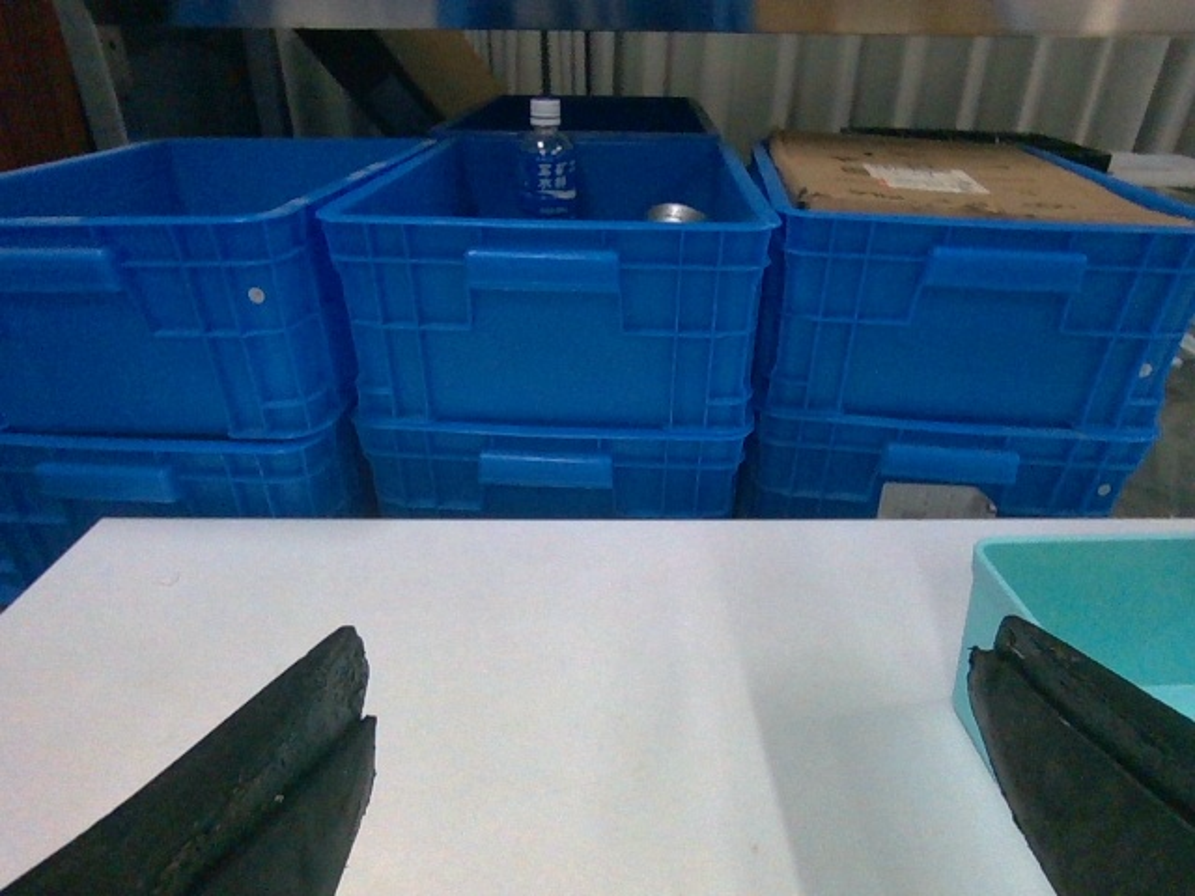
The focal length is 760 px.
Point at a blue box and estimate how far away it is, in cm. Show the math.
Pixel: (607, 318)
Endpoints: (341, 279), (758, 284)
Size in pixels = sqrt((758 - 341)^2 + (284 - 279)^2) = 417 px
Real size: about 29.1 cm
Distance from the camera = focal length * real size / size in pixels = 760 * 29.1 / 417 = 53.0 cm
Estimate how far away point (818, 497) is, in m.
0.65
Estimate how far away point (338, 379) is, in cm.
57.6
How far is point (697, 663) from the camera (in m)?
0.44
